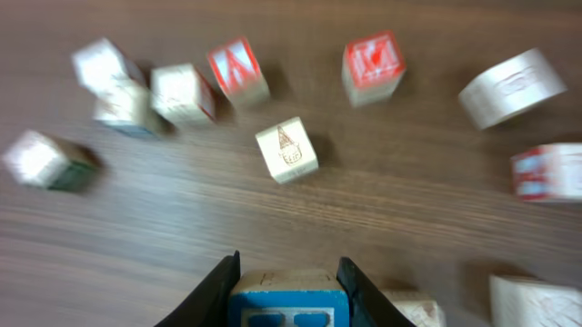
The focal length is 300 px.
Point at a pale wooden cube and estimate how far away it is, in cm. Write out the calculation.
Position in the image: (183, 101)
Opposite edges: (180, 65), (185, 126)
Span in pixels = √((185 − 180)² + (126 − 65)²) = 61 px
Physical span ≈ 4.6 cm
Distance from the camera = focal length × physical span / span in pixels = 300 × 4.6 / 61 = 22.6 cm
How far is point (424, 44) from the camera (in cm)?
22.4
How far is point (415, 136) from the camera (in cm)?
21.1
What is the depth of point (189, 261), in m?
0.214
